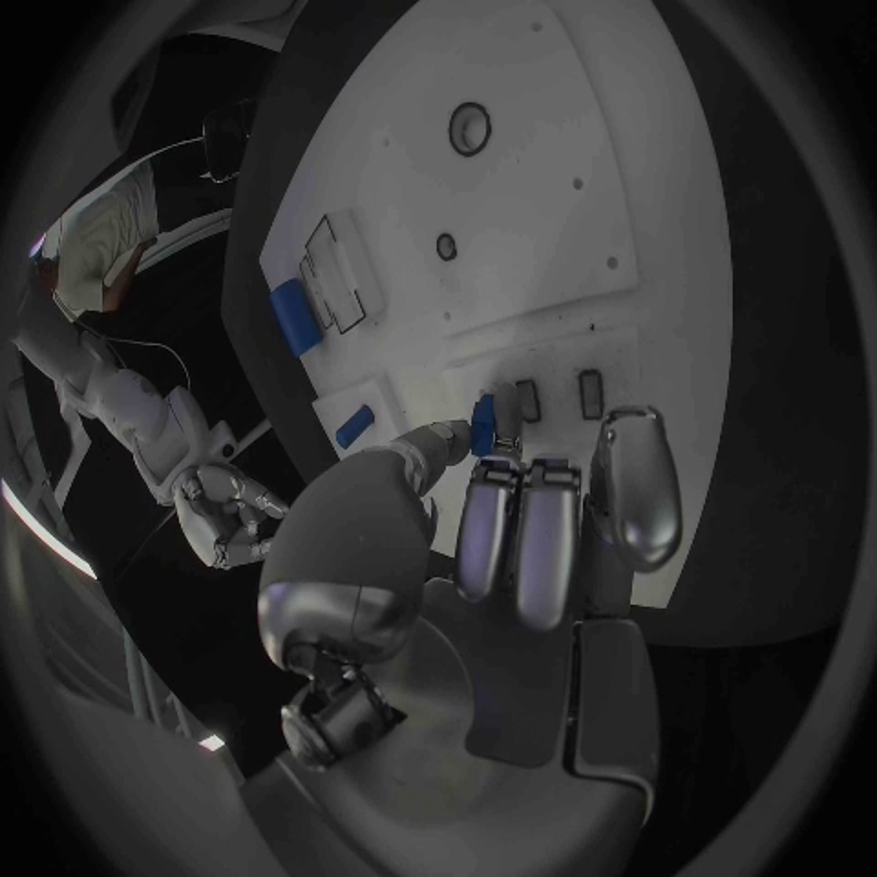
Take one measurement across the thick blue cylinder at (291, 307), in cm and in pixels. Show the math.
Real span ~ 5.7 cm
Opposite edges: (282, 283), (308, 347)
Span in pixels = sqrt((308 - 282)**2 + (347 - 283)**2) = 69 px
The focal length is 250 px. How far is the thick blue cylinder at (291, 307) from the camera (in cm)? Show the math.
Depth = focal length * real span / span in pixels = 250 * 5.7 / 69 = 20.7 cm
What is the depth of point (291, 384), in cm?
33.5
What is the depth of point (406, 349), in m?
0.177
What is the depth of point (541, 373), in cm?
12.4
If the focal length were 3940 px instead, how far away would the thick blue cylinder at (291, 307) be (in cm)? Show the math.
Depth = focal length * real span / span in pixels = 3940 * 5.7 / 69 = 325.5 cm
